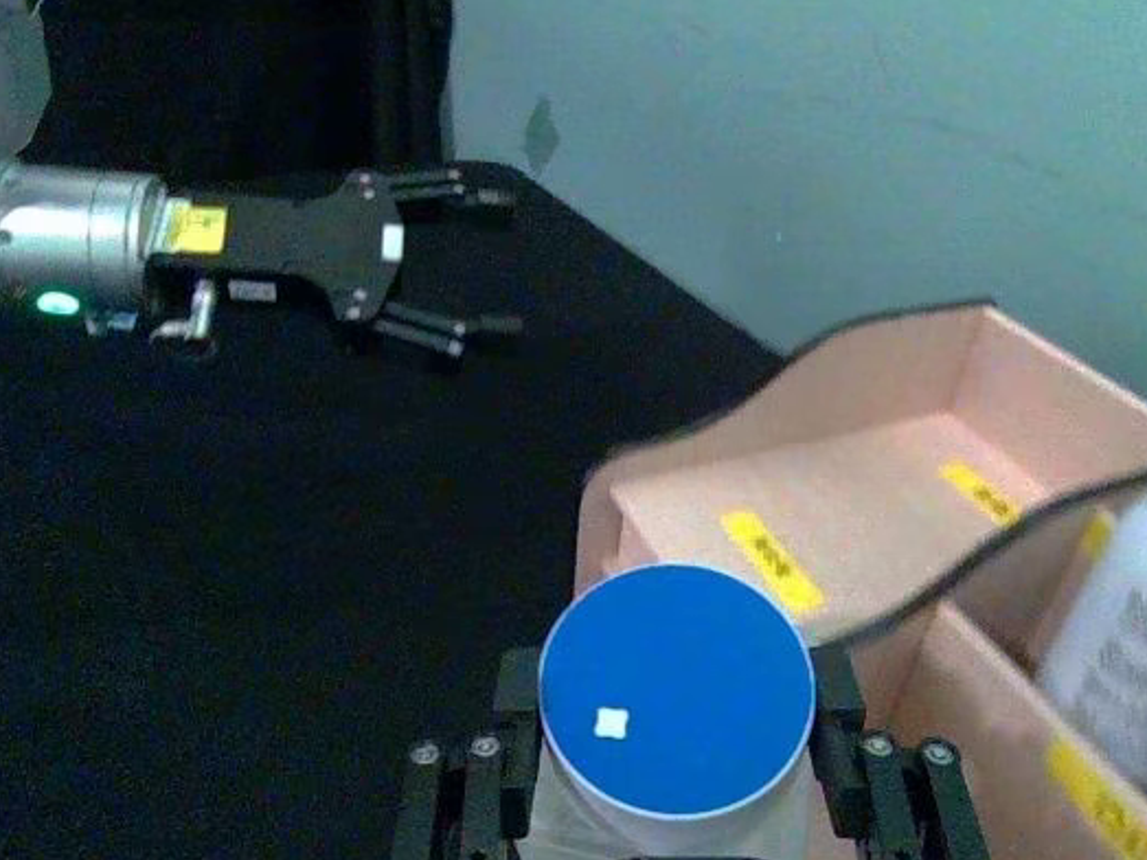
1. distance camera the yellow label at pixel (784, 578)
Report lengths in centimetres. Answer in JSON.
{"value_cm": 29.6}
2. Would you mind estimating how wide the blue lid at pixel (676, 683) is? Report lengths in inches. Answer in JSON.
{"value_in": 1.8}
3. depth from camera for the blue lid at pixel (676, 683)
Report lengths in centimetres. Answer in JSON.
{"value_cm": 14.5}
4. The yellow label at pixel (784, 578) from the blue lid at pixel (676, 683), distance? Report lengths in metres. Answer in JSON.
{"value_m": 0.157}
